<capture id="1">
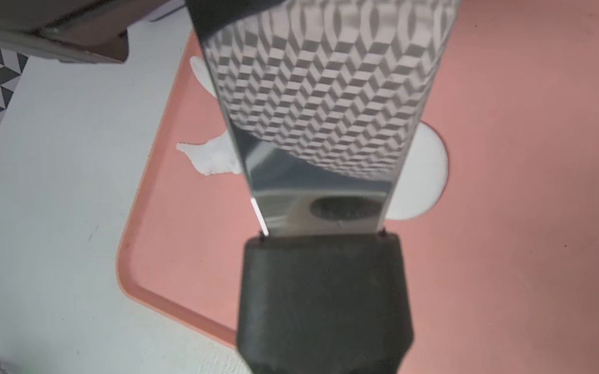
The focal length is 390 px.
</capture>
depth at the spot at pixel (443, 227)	23 centimeters.
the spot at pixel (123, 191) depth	37 centimeters.
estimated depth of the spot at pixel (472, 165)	23 centimeters.
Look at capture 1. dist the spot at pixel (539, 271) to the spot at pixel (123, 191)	34 centimeters.
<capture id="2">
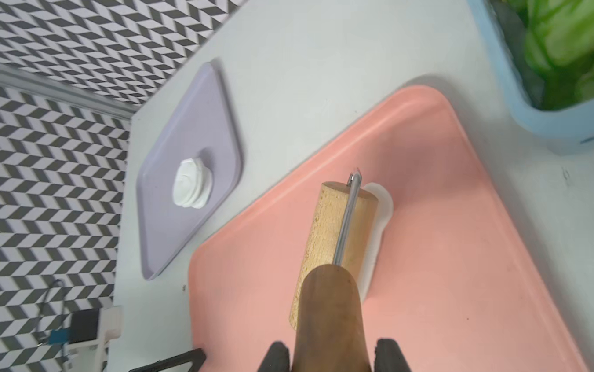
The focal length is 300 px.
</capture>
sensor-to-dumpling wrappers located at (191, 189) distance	42 centimeters.
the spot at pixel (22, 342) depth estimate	61 centimeters.
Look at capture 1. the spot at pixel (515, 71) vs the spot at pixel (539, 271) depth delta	3 centimeters.
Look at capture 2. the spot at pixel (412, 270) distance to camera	21 centimeters.
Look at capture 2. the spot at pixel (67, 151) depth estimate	69 centimeters.
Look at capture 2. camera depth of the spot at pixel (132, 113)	77 centimeters.
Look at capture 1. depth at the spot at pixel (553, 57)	23 centimeters.
